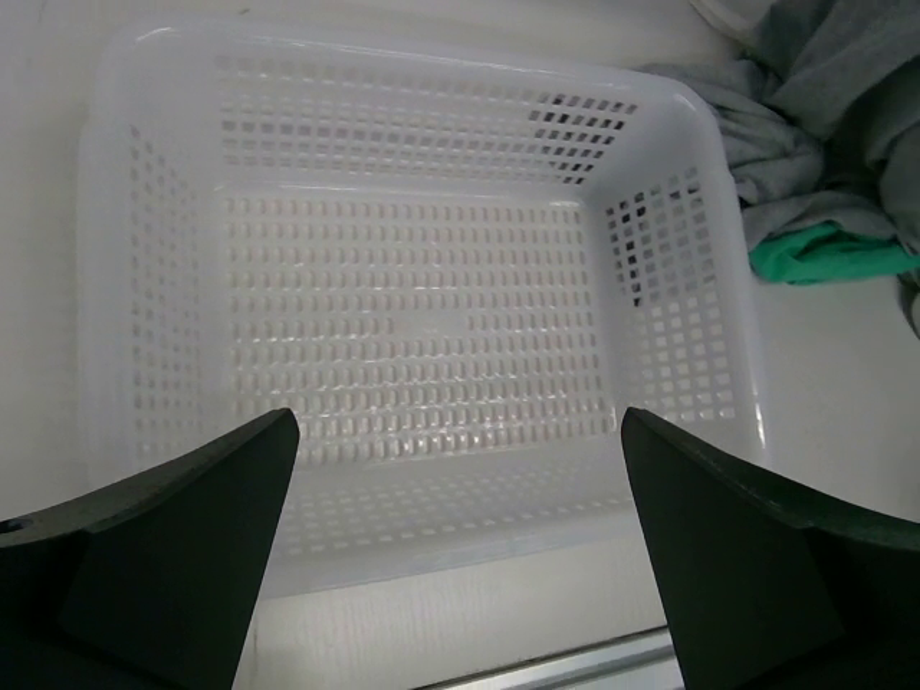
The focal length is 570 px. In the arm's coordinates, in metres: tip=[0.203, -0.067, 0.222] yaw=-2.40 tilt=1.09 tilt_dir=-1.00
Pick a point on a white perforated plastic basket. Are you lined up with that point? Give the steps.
White perforated plastic basket: at (454, 255)
Where the gripper would land if lowered straight down: (356, 438)
Offset right in the picture ≈ 0.064 m
Offset up in the picture ≈ 0.126 m
Picture right, in the arm's axes = (cos(yaw), sin(yaw)) = (cos(-2.40), sin(-2.40)) = (-0.737, -0.675)
Picture up, in the arm's axes = (-sin(yaw), cos(yaw)) = (0.675, -0.737)
Move = offset right * picture right + offset up * picture up = 0.064 * (-0.737, -0.675) + 0.126 * (0.675, -0.737) = (0.038, -0.136) m
Goal = tip + move = (0.203, -0.067) + (0.038, -0.136) = (0.241, -0.203) m
Distance to move = sqrt(0.038^2 + (-0.136)^2) = 0.141 m
Lined up (within 0.02 m)? 0.141 >= 0.02, so no
